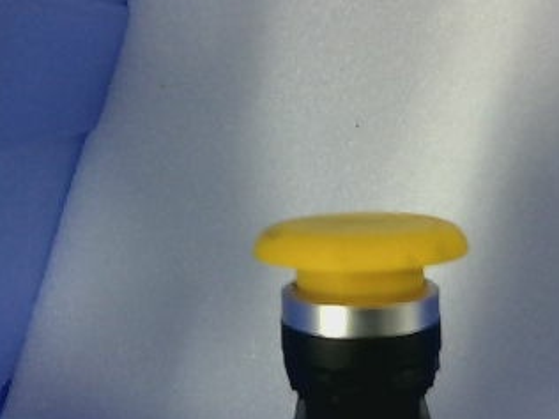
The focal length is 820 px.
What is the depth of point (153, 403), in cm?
23.2
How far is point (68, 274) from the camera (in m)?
0.225
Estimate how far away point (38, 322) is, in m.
0.227
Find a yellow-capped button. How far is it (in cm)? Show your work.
Location: (354, 259)
Opposite edges: (259, 259), (453, 259)
Size in the image = 453 − 259 = 194 px
True size ≈ 3.5 cm
Depth = focal length × true size / size in the image = 820 × 3.5 / 194 = 14.8 cm
